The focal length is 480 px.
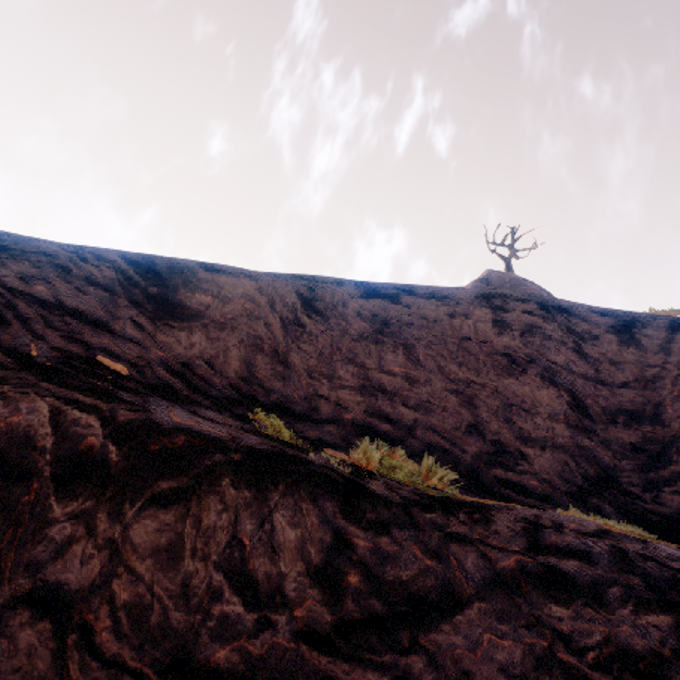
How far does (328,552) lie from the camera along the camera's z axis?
347 cm

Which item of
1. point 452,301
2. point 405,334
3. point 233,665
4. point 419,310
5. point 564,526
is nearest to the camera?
point 233,665

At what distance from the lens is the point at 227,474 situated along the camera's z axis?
3551 mm

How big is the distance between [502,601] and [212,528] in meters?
2.32

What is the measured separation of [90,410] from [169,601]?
1480 millimetres

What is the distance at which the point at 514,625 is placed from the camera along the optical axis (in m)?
3.47

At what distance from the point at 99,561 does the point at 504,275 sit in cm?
2297

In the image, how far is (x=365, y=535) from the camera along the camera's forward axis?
12.5 ft

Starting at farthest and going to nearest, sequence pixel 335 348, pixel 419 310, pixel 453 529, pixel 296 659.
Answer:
pixel 419 310
pixel 335 348
pixel 453 529
pixel 296 659

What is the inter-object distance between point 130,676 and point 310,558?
1412mm

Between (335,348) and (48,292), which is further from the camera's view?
(335,348)

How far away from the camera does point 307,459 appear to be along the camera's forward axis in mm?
4426

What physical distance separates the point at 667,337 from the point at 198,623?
12.4 metres

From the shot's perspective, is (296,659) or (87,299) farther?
(87,299)

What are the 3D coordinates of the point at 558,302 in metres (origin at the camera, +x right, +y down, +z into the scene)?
(5.41, -0.87, 12.63)

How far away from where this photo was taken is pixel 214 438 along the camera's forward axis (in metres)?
3.79

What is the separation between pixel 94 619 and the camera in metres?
2.39

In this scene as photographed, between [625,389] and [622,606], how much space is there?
751 centimetres

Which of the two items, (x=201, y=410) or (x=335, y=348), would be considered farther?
(x=335, y=348)

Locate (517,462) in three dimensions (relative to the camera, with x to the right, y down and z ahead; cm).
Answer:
(285, 201, 786)

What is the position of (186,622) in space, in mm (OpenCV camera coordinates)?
(-908, 1666, 2612)

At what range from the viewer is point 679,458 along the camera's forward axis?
8927mm

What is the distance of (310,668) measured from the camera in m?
2.66
